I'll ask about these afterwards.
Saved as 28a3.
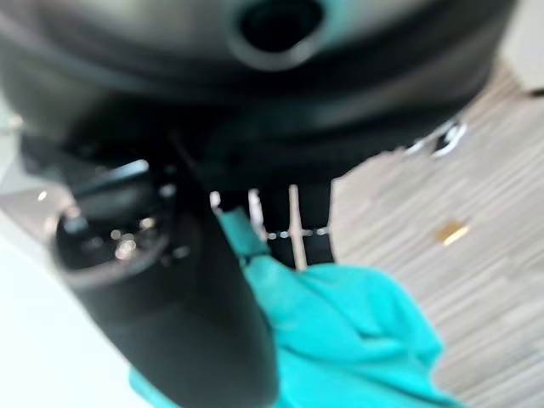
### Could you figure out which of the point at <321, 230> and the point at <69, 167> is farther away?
point at <321, 230>

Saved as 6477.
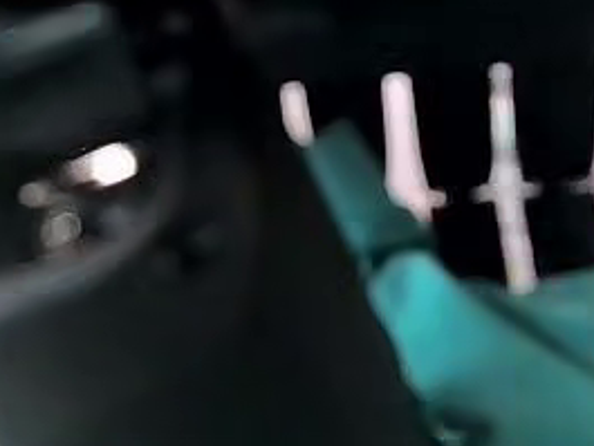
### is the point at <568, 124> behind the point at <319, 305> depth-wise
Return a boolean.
True

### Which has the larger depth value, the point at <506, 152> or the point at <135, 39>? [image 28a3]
point at <506, 152>

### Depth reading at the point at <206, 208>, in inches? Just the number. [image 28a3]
2.5

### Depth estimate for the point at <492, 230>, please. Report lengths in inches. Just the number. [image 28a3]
33.7

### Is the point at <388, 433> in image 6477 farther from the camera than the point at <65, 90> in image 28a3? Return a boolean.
True

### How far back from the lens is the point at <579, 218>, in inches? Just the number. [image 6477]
4.9

